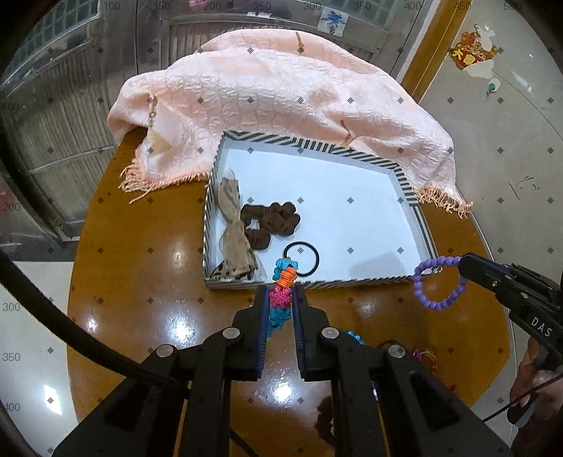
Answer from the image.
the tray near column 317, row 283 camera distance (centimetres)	21.5
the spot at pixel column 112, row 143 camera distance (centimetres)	55.2
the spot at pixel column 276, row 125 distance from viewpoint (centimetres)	34.3
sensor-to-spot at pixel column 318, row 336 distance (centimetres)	7.7
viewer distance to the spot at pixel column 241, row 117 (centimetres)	31.1
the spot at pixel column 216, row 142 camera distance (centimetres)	32.8
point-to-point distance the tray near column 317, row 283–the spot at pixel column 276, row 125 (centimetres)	27.7
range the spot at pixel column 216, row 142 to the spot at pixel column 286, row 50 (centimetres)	31.7
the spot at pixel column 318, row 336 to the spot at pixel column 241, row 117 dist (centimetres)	34.0
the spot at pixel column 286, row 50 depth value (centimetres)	37.8
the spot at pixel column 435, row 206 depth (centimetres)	40.1
